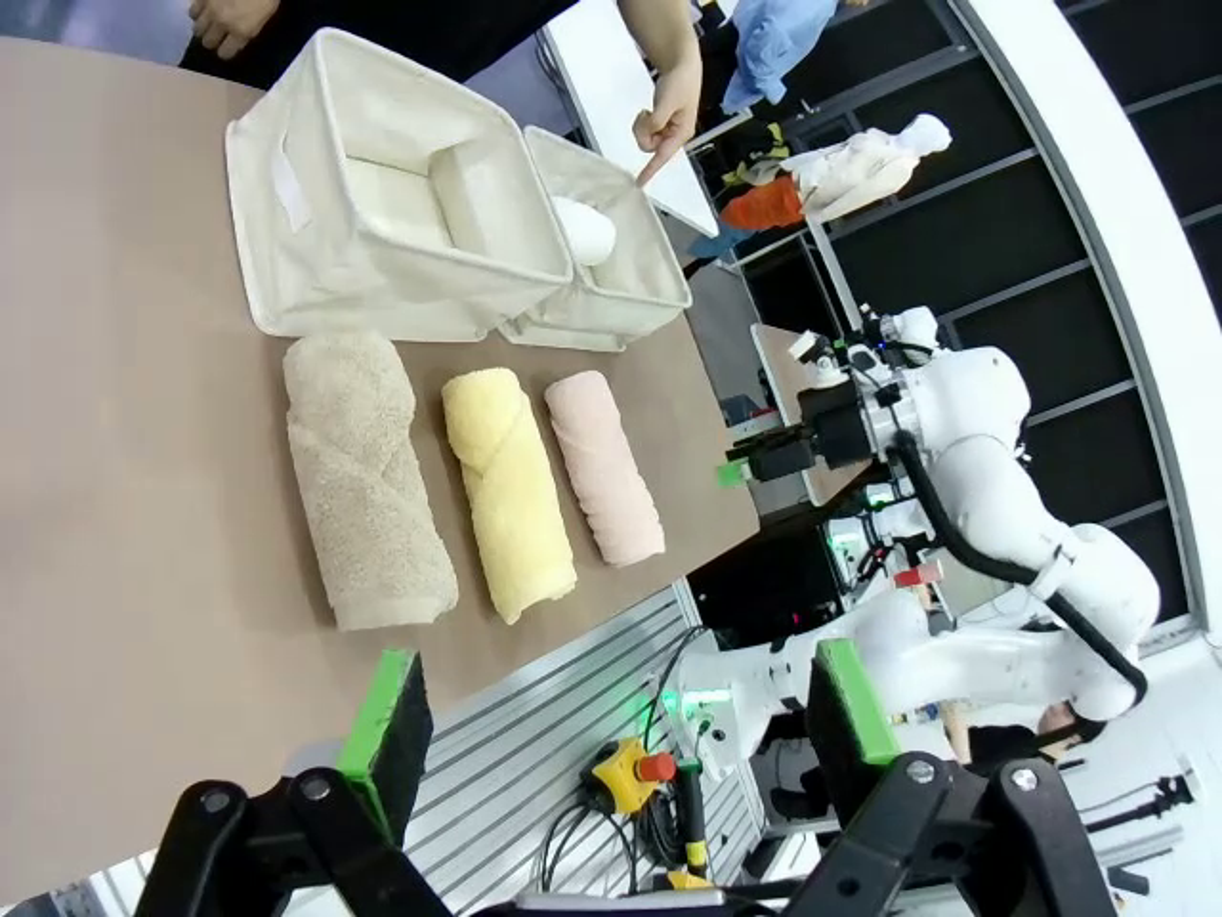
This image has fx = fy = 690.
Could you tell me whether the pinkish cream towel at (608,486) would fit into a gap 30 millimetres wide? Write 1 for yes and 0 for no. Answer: 0
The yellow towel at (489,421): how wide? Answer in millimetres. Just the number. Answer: 75
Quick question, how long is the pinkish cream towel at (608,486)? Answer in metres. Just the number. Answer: 0.213
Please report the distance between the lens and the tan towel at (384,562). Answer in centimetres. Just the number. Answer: 42.2
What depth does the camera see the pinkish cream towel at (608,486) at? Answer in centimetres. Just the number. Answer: 74.4
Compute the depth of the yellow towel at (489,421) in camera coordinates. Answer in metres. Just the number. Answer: 0.586
